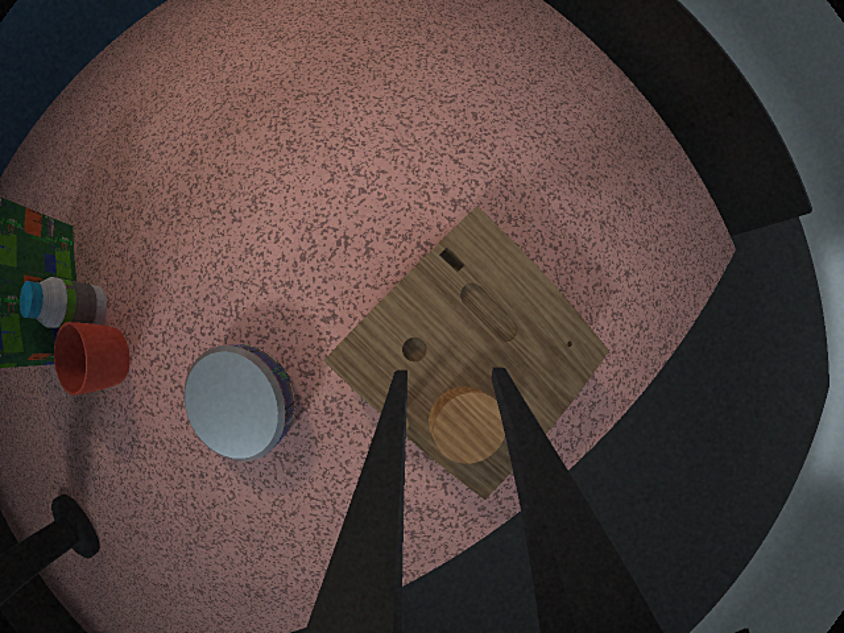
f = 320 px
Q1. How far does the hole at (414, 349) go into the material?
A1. Approx. 0.7 centimetres.

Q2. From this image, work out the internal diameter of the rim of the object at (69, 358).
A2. Approx. 5.7 centimetres.

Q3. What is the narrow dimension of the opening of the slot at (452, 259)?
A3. Approx. 0.7 centimetres.

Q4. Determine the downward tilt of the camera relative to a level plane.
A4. Approx. 83°.

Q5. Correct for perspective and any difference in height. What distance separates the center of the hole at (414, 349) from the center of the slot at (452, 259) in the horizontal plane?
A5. Approx. 6.0 centimetres.

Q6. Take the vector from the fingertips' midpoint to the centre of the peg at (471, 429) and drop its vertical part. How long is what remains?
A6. Approx. 4.4 centimetres.

